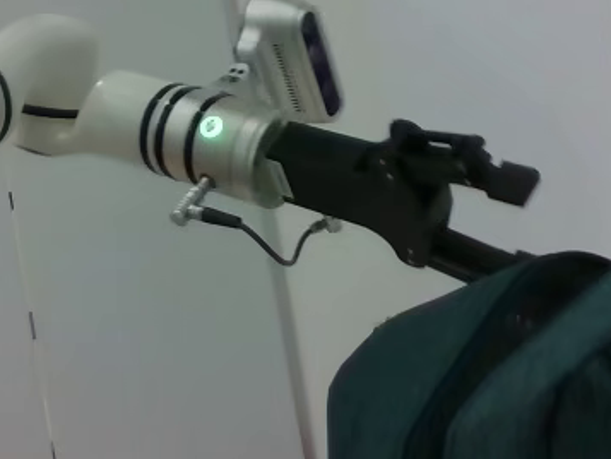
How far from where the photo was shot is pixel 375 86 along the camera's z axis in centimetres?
116.0

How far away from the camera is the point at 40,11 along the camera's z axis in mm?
1533

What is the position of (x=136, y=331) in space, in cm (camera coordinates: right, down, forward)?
(-25.4, 15.4, 154.5)

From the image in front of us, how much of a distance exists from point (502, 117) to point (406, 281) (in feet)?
1.070

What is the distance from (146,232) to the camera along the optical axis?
5.100ft

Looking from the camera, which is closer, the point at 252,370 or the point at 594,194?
the point at 594,194

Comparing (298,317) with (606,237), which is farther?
(298,317)

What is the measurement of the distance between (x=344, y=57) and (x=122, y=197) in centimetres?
44.8

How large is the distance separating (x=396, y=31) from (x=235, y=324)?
0.640 metres

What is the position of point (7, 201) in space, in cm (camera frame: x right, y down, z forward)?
(-44.2, -4.2, 151.2)

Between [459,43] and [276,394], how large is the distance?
75.9 centimetres

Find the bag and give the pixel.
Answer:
(574, 444)

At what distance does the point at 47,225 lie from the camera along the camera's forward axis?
59.96 inches

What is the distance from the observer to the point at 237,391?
5.162ft

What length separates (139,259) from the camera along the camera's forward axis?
1.551 meters

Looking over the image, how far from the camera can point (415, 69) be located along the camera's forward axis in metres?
1.063

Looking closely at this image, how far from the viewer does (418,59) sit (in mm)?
1053
